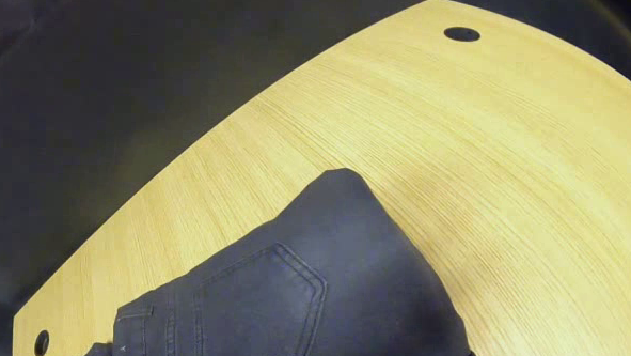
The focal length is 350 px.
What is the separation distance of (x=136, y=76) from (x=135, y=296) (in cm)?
31.2

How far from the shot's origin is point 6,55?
0.784 feet

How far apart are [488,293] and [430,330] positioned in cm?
7.0

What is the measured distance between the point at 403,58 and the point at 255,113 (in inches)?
9.10

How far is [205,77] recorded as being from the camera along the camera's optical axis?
437 mm

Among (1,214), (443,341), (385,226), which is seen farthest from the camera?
(1,214)

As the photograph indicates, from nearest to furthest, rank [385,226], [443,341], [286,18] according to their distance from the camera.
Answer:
[443,341]
[385,226]
[286,18]

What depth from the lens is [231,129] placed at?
18.79 inches

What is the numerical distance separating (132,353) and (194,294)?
96mm

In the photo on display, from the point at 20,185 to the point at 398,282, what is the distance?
0.451 meters

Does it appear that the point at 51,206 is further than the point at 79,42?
Yes

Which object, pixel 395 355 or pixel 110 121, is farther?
pixel 110 121

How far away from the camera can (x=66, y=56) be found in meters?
0.292

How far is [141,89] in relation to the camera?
38.2 centimetres

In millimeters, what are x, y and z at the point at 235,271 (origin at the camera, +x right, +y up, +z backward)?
(-64, -86, -263)

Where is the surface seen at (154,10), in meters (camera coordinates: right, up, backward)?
(-0.158, 0.240, -0.333)

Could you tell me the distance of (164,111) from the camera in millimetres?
425

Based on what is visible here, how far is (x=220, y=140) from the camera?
0.473 meters

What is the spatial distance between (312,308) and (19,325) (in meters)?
0.612

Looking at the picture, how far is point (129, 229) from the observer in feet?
1.406

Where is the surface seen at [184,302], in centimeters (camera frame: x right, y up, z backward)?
(-11.3, -12.3, -26.5)

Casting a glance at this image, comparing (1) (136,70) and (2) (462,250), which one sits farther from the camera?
(1) (136,70)

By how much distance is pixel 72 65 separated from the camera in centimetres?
30.3
